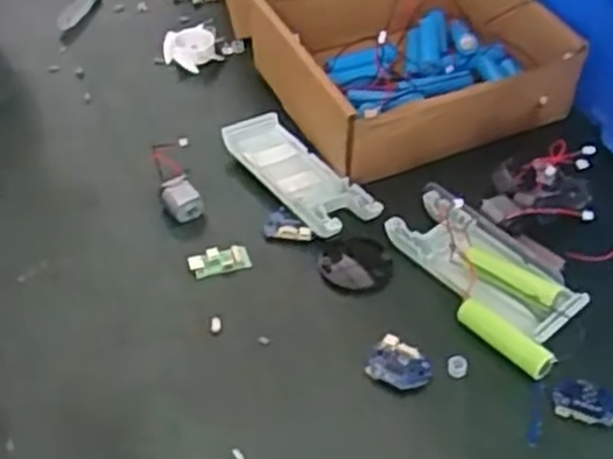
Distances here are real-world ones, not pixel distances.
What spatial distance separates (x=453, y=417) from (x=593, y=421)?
0.205 feet

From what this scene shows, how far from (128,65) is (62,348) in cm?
23.4

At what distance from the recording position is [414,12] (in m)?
0.594

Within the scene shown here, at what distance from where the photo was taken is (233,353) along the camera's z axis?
16.37 inches

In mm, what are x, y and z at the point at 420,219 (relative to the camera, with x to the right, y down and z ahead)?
(62, -5, 467)

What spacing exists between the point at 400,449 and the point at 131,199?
0.698 feet

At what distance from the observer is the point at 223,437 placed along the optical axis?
1.251ft

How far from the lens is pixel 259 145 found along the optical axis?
515 mm

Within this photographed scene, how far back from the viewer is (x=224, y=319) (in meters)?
0.428

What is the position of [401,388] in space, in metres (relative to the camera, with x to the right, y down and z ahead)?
(0.044, 0.074, 0.399)

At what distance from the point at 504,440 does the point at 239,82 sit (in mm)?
300

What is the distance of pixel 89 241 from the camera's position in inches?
18.42

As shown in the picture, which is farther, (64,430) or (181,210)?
(181,210)

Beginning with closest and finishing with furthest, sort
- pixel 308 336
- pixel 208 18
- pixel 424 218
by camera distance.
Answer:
1. pixel 308 336
2. pixel 424 218
3. pixel 208 18

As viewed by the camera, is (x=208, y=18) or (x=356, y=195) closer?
(x=356, y=195)

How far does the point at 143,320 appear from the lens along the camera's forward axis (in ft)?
1.419

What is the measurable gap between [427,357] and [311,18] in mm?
259

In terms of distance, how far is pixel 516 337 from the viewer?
1.338 ft

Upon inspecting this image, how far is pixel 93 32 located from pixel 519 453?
42.0 centimetres

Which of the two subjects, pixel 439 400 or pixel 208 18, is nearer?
pixel 439 400

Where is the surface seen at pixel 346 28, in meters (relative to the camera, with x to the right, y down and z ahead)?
(0.027, -0.136, 0.579)

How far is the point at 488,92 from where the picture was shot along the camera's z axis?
1.585 feet

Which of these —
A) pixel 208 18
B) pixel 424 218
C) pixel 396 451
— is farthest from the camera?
pixel 208 18
